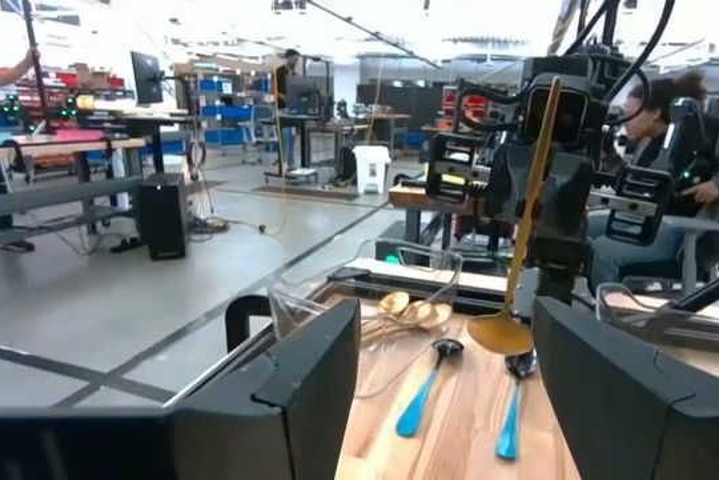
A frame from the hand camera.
> Is the gripper more to the left than the all-gold spoon at pixel (529,214) is? Answer yes or no.
yes
> fingertips to the all-gold spoon at pixel (529,214), forward component along the approach axis only?
roughly 181 mm
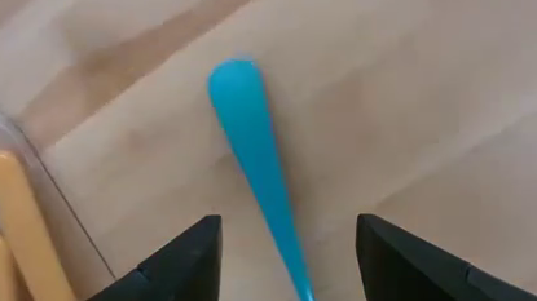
> fingertips to the teal handle at pixel (259,166), forward component along the approach axis only?
roughly 48 mm
